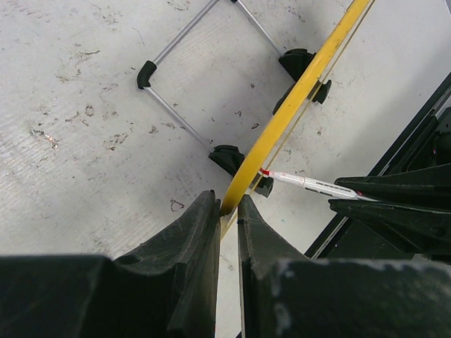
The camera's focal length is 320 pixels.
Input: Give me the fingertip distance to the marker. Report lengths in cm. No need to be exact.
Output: 13
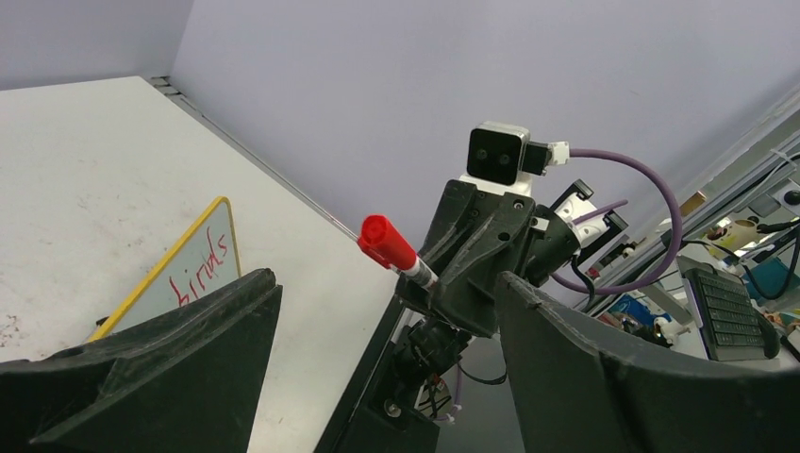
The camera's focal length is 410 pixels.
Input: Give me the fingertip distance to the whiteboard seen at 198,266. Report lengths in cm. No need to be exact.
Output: 32
